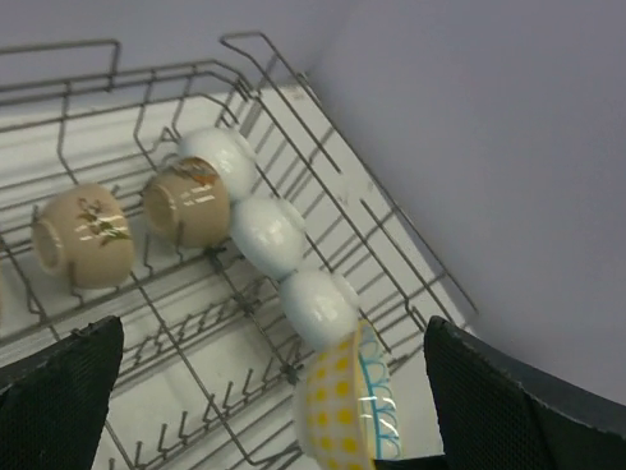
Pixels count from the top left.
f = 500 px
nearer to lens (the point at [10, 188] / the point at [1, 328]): The point at [1, 328].
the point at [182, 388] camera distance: 0.58 m.
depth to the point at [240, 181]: 0.65 m.
